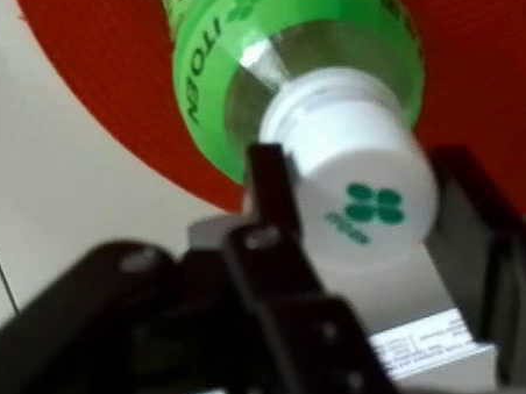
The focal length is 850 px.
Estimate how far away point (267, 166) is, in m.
0.15
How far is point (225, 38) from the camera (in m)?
0.21
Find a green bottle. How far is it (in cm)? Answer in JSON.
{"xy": [296, 62], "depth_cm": 20.2}
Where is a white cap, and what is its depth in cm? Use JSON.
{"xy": [359, 160], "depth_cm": 16.1}
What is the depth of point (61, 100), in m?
0.38
